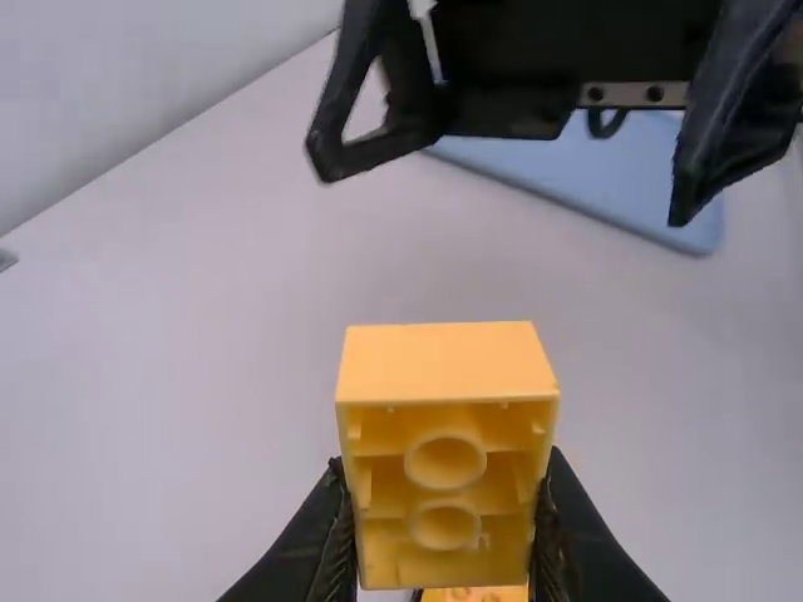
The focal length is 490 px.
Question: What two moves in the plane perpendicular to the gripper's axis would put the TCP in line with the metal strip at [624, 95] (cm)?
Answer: right: 7.4 centimetres and up: 6.4 centimetres

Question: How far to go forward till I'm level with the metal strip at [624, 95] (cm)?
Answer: 11.6 centimetres

